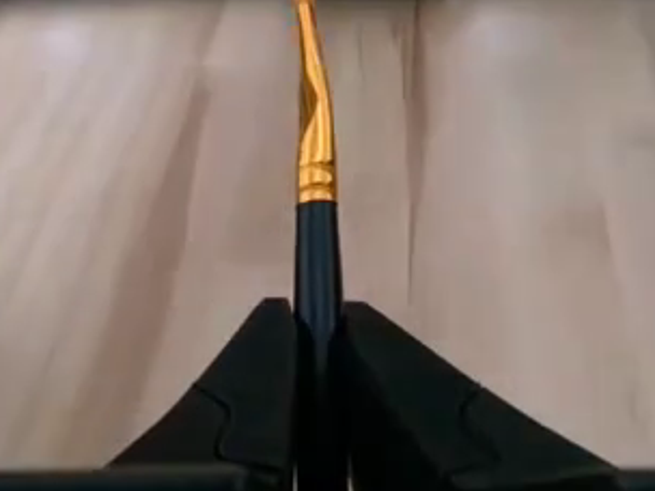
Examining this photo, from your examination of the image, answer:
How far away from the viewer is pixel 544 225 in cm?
34.9

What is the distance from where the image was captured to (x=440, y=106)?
0.415 meters

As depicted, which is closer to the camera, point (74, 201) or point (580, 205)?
point (580, 205)

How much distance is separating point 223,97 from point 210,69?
34 mm

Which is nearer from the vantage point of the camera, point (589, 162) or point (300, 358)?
point (300, 358)

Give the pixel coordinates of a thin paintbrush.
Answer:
[304, 125]

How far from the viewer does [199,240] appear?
357 mm

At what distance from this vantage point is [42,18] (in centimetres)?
52.0

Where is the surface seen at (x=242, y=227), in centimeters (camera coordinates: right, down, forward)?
(-4.5, -1.0, 36.2)

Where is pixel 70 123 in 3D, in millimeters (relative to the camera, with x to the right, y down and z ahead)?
(-166, -78, 430)

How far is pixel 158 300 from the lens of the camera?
33.3cm

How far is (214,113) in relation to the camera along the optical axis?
426mm

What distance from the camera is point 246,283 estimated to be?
0.337 metres

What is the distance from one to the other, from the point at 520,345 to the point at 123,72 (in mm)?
314

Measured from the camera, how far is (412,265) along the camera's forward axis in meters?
0.338

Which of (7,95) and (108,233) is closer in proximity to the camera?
(108,233)

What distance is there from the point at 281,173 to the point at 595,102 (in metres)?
0.183

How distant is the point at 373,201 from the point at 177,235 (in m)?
0.104
